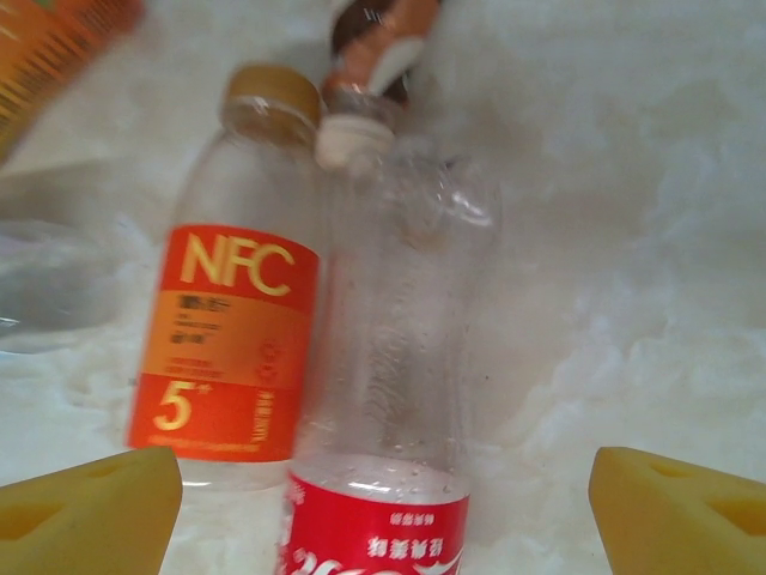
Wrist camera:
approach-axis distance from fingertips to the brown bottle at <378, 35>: 13.8 centimetres
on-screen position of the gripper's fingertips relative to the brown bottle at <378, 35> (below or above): below
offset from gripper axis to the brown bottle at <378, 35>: left by 0.2 centimetres / up by 8.3 centimetres
